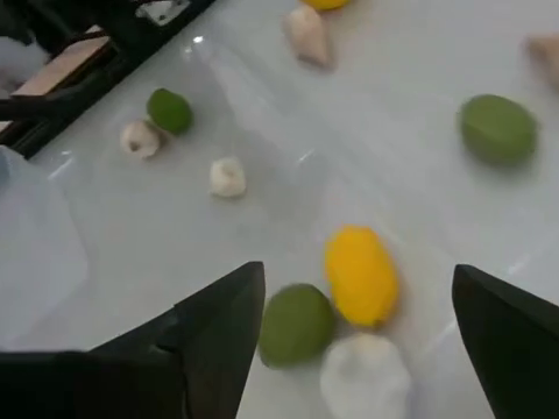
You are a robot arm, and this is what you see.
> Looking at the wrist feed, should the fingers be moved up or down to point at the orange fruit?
down
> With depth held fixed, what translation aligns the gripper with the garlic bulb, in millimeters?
10 right, 103 down
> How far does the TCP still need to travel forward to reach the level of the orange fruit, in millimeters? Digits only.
112
